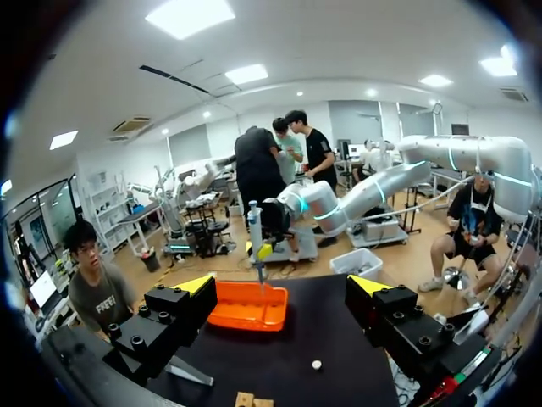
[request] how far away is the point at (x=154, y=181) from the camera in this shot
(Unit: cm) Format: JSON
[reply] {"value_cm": 469.3}
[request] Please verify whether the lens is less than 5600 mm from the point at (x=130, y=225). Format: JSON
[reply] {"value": true}
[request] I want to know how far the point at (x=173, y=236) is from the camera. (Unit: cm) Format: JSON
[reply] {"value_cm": 244.1}
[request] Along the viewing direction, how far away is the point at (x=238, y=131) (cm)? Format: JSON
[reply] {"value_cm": 485.0}
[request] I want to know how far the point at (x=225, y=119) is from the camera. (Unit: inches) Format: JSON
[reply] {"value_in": 186.9}
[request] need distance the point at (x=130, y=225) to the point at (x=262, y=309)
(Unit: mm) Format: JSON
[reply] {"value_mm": 4811}
